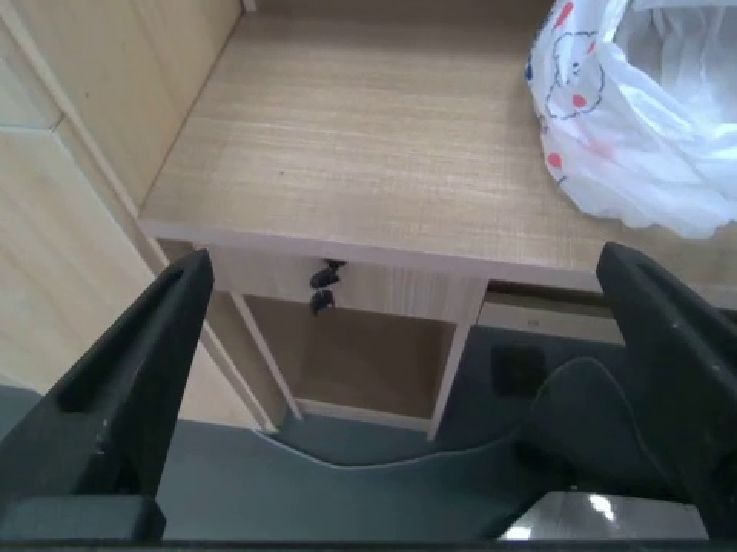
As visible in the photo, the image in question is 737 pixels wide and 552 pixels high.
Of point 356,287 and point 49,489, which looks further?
point 356,287

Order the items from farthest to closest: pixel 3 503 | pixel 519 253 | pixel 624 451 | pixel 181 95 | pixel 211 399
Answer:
pixel 624 451 > pixel 211 399 > pixel 181 95 > pixel 519 253 > pixel 3 503

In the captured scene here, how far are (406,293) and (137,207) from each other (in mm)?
250

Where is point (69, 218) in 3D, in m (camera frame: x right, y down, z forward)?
(-0.248, -0.048, 0.408)

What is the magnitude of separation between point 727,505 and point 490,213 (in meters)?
0.34

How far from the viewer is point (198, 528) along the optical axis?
0.90 meters

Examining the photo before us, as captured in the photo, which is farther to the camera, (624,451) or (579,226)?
(624,451)

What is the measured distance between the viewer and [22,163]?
13.96 inches

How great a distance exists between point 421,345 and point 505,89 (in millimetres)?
559

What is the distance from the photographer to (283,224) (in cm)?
41.2

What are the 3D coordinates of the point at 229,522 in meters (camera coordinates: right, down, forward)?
(-0.256, 0.454, 0.905)

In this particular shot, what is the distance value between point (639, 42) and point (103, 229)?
539 mm

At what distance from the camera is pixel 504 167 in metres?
0.44

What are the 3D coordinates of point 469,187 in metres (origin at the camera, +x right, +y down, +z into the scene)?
(0.085, -0.075, 0.428)

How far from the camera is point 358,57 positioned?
1.704ft

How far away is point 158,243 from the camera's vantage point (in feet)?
1.49

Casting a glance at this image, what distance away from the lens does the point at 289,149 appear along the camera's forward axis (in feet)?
1.49

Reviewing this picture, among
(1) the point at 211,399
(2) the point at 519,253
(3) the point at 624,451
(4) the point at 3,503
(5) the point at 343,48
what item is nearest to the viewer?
(4) the point at 3,503

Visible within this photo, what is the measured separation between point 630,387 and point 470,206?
0.81 meters

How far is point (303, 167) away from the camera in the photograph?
442 millimetres

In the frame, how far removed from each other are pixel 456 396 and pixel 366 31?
0.72 meters

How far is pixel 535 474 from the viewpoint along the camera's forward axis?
3.090 feet
